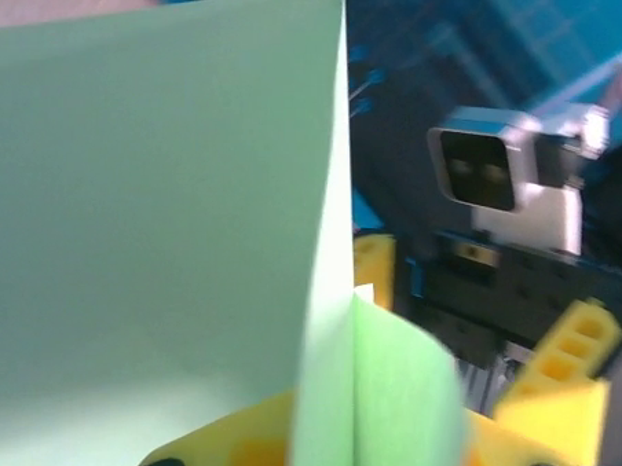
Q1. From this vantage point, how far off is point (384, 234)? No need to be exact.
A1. 11 inches

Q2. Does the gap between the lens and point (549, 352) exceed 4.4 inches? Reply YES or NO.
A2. YES

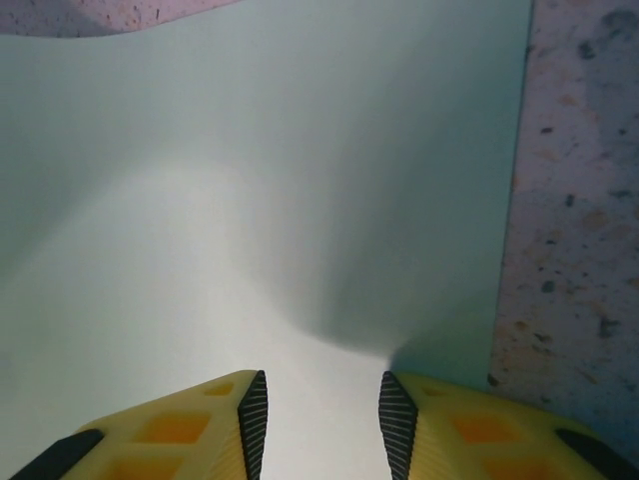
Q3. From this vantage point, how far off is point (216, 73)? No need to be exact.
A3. 4 inches

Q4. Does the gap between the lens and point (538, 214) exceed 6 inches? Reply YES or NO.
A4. NO

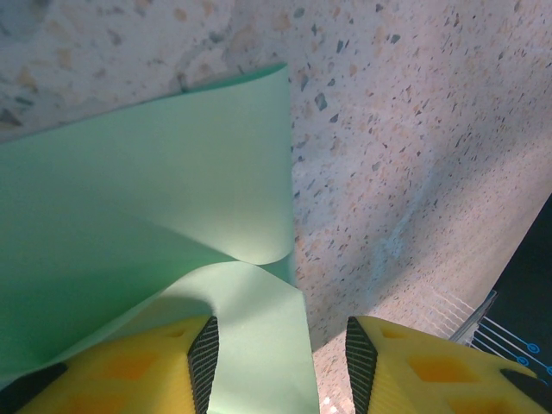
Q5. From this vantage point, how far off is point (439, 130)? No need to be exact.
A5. 5 inches

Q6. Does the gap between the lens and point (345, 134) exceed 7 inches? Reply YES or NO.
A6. NO

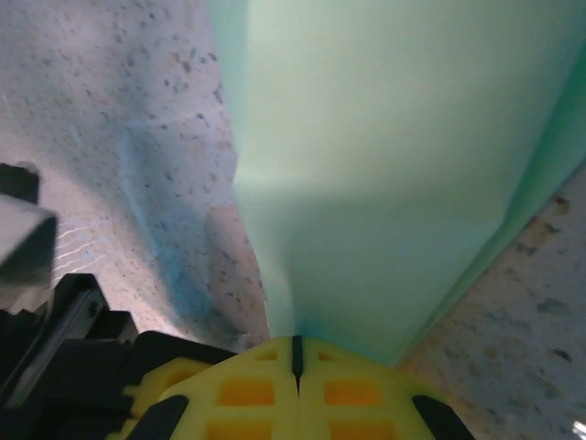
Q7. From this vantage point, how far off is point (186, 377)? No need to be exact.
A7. 4 inches

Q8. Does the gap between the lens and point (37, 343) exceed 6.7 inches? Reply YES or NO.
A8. NO

